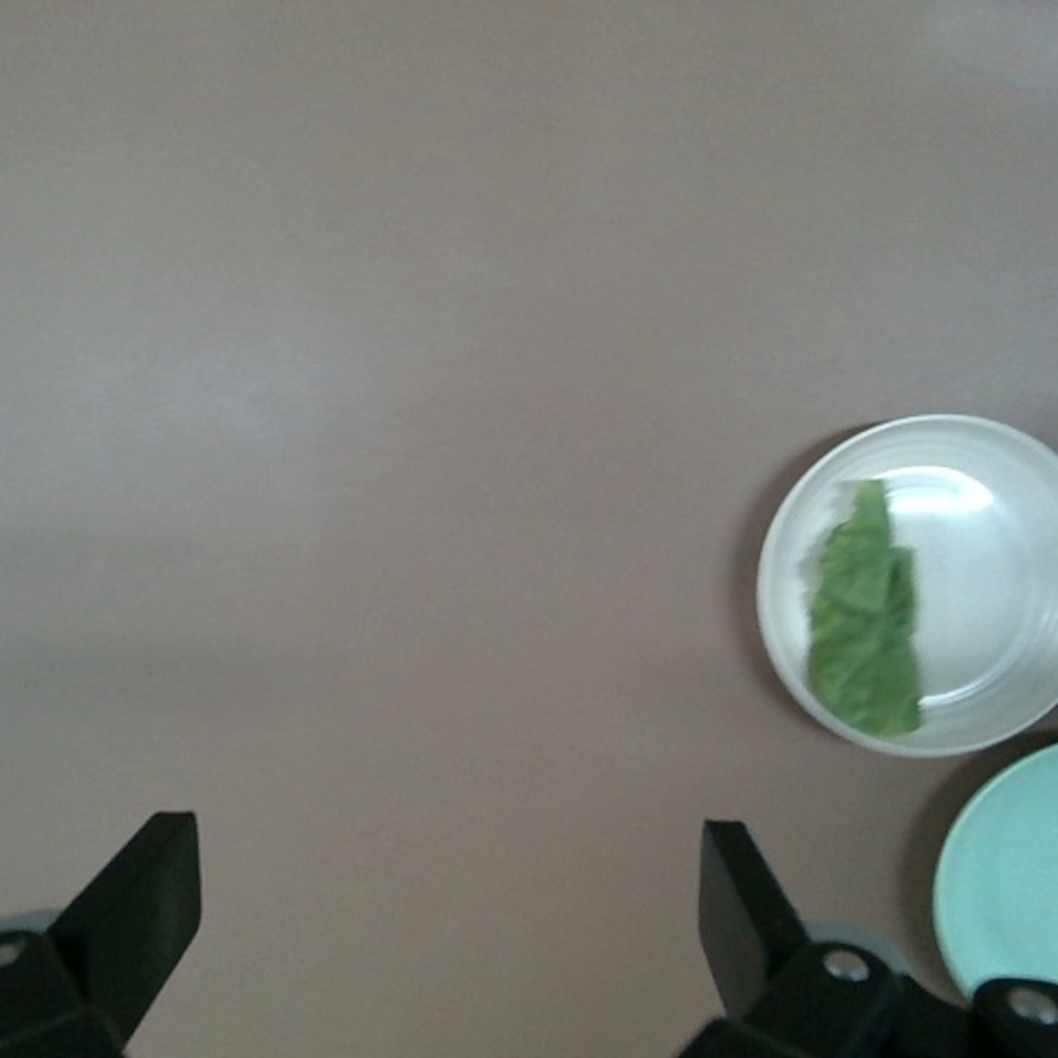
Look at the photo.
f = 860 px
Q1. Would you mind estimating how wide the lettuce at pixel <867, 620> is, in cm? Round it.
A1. 6 centimetres

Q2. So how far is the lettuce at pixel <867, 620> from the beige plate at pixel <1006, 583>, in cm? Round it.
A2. 9 centimetres

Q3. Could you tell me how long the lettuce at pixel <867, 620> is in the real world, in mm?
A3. 142 millimetres

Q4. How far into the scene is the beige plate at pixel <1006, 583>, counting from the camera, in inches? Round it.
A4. 20 inches

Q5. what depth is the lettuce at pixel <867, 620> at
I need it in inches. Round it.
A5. 19 inches

